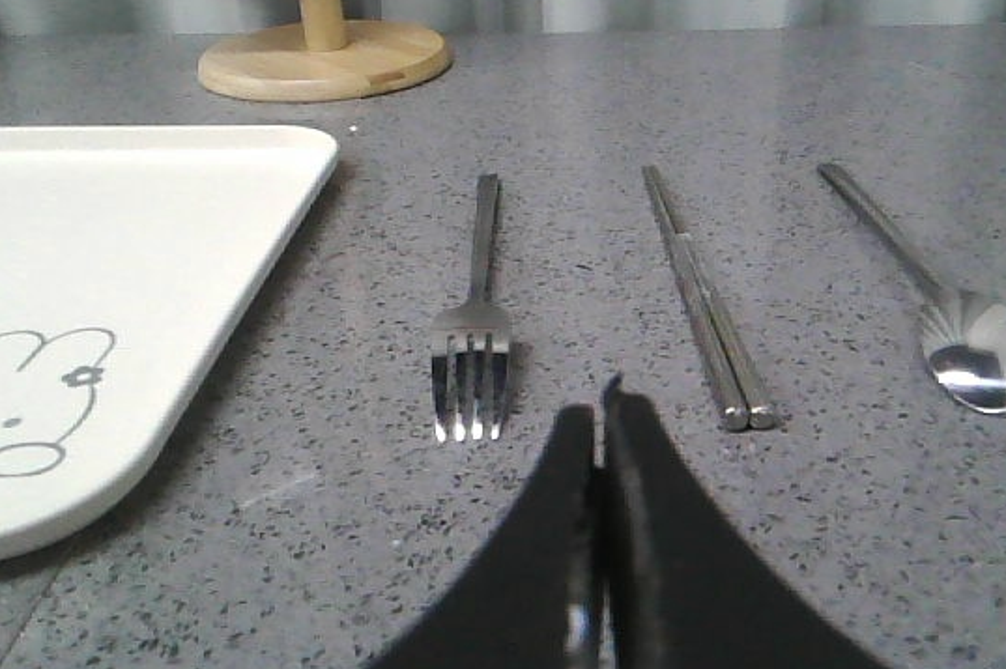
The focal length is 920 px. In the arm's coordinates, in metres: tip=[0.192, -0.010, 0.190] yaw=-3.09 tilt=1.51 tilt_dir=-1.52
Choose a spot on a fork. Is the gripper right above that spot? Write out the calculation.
Fork: at (468, 333)
Going straight down, the gripper lands: below the picture
Offset right in the picture: about -0.043 m
Offset up in the picture: about 0.142 m
Picture right, in the arm's axes = (cos(yaw), sin(yaw)) = (cos(-3.09), sin(-3.09)) = (-0.999, -0.052)
Picture up, in the arm's axes = (-sin(yaw), cos(yaw)) = (0.052, -0.999)
Move = offset right * picture right + offset up * picture up = -0.043 * (-0.999, -0.052) + 0.142 * (0.052, -0.999) = (0.050, -0.140) m
New position = tip + move = (0.192, -0.010) + (0.050, -0.140) = (0.242, -0.150) m
Length of the move = sqrt(0.050^2 + (-0.140)^2) = 0.149 m
Lined up (within 0.02 m)? 0.149 >= 0.02, so no
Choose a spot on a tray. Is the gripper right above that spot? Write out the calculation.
Tray: at (143, 234)
Going straight down, the gripper lands: below the picture
Offset right in the picture: about -0.183 m
Offset up in the picture: about 0.237 m
Picture right, in the arm's axes = (cos(yaw), sin(yaw)) = (cos(-3.09), sin(-3.09)) = (-0.999, -0.052)
Picture up, in the arm's axes = (-sin(yaw), cos(yaw)) = (0.052, -0.999)
Move = offset right * picture right + offset up * picture up = -0.183 * (-0.999, -0.052) + 0.237 * (0.052, -0.999) = (0.195, -0.227) m
New position = tip + move = (0.192, -0.010) + (0.195, -0.227) = (0.387, -0.237) m
Length of the move = sqrt(0.195^2 + (-0.227)^2) = 0.299 m
Lined up (within 0.02 m)? 0.299 >= 0.02, so no
